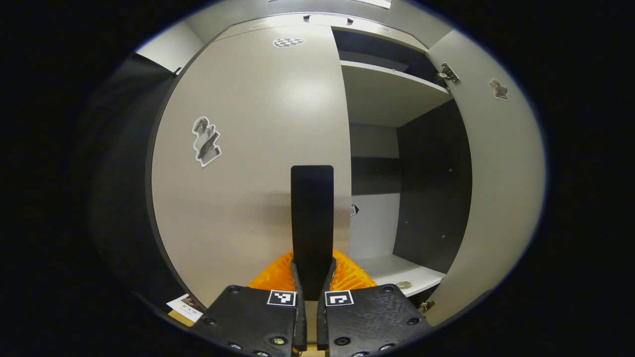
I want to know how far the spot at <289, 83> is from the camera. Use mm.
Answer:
126 millimetres
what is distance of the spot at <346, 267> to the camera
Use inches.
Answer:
3.7 inches
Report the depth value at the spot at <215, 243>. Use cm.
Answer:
12.1 centimetres
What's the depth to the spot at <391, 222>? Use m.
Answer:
0.409 metres
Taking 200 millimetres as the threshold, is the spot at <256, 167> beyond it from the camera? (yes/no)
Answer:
no
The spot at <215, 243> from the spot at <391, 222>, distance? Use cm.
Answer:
43.2 centimetres
